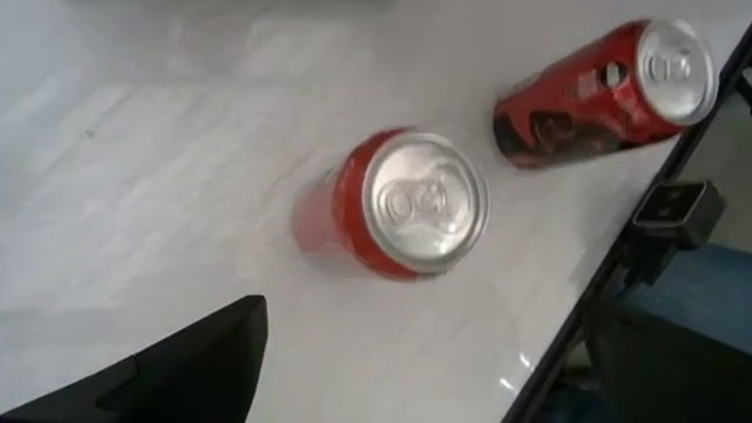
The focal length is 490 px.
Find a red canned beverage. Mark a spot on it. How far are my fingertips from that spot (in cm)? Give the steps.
Where the fingertips would meet: pixel (422, 315), depth ≈ 11.0 cm
Red canned beverage: pixel (630, 89), depth ≈ 23.1 cm
Forward = object depth − fingertip depth = 23.1 − 11.0 = 12.1 cm
Right of the fingertips ≈ 11.1 cm
Down from the fingertips ≈ -8.6 cm
Distance = √(forward² + right² + down²) = √(12.1² + 11.1² + (-8.6)²) = 18.5 cm
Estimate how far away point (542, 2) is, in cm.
36.3
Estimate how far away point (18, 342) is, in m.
0.243
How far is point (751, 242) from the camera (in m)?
1.527
